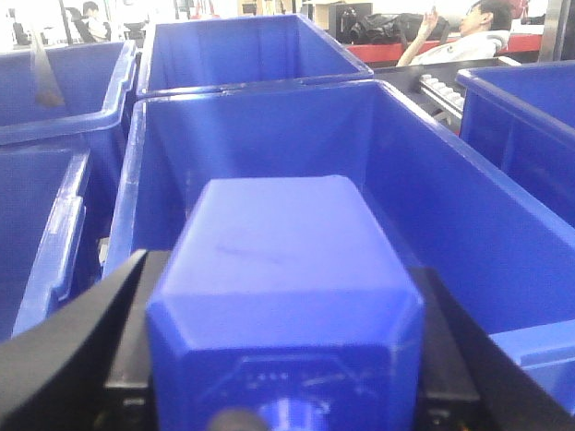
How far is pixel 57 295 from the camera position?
321 millimetres

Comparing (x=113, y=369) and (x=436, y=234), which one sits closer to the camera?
(x=113, y=369)

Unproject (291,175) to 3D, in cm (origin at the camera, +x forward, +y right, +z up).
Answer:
(69.5, 0.6, 6.1)

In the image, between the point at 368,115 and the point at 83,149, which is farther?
the point at 368,115

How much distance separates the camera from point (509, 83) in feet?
2.338

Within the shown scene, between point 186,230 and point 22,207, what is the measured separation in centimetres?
49.3

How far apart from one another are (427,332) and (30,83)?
2.785 ft

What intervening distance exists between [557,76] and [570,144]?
310 mm

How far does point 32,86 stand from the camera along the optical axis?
76.0cm

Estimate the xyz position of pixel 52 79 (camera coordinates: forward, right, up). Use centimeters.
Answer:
(74.6, -39.2, 22.6)

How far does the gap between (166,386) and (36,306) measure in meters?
0.271

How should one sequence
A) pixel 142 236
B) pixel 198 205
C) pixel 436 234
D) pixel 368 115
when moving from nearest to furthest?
1. pixel 198 205
2. pixel 142 236
3. pixel 436 234
4. pixel 368 115

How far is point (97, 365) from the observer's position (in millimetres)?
78

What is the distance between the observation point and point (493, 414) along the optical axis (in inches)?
2.68

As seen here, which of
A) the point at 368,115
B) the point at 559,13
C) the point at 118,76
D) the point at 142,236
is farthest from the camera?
the point at 559,13

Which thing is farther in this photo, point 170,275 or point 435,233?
point 435,233

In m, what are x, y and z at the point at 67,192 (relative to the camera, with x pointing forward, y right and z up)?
(0.420, -0.204, 0.022)

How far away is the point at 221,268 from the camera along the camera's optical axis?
0.081 meters

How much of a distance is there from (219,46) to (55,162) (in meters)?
0.649

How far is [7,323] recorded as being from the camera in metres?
0.507

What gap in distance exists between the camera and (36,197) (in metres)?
0.505

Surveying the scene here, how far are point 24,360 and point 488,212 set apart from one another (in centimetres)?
42.9

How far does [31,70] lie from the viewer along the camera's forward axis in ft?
2.464
